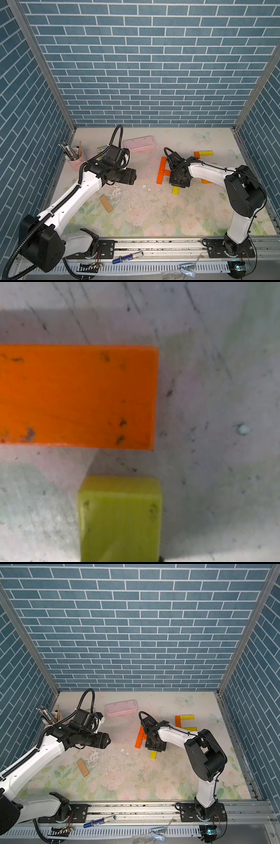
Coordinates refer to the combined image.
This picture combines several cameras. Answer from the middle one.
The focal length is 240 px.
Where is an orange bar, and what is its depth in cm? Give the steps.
Location: (13, 396)
Endpoints: (7, 443), (11, 345)
Span in pixels = sqrt((11 - 7)^2 + (443 - 345)^2) = 98 px
Real span ≈ 2.9 cm
Distance from the camera = focal length * real span / span in pixels = 240 * 2.9 / 98 = 7.1 cm
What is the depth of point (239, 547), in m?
0.099
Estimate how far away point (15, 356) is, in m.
0.072
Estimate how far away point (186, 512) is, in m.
0.097
